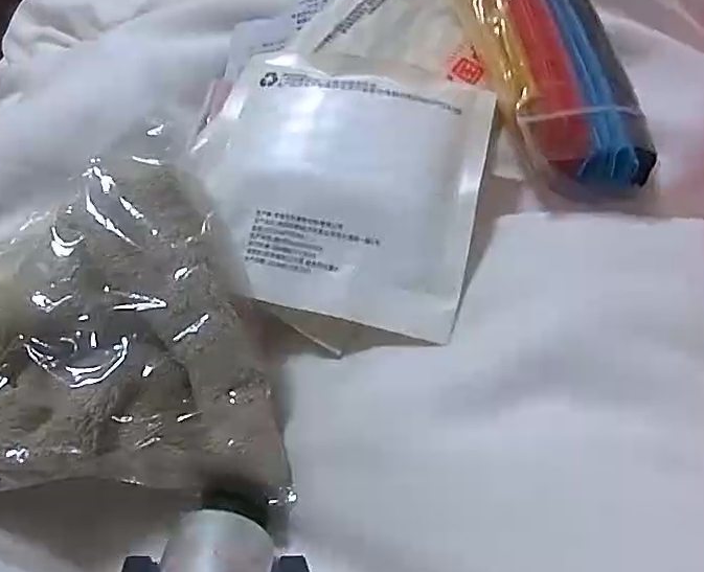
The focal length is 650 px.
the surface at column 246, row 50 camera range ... 10.7in.
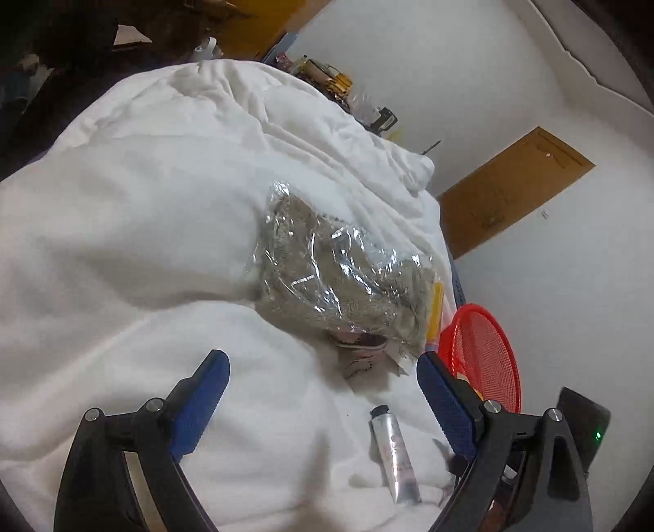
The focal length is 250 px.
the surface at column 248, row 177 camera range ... 6.2in.
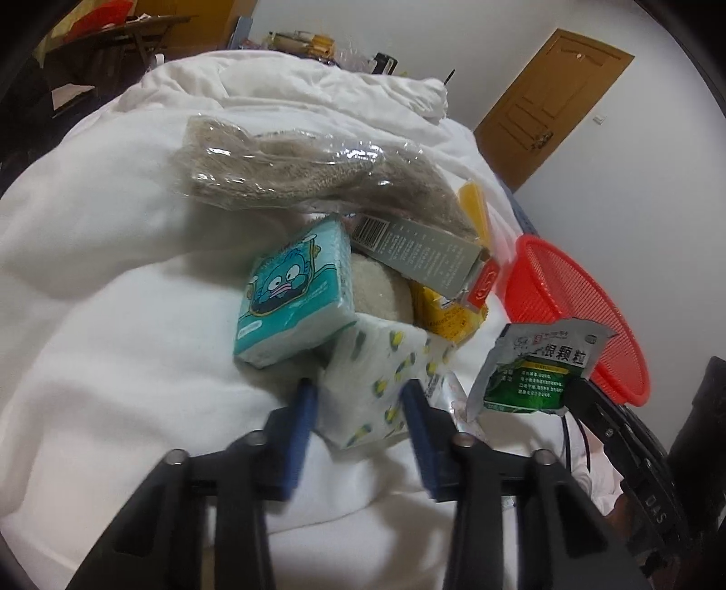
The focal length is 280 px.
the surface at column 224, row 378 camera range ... 4.1in.
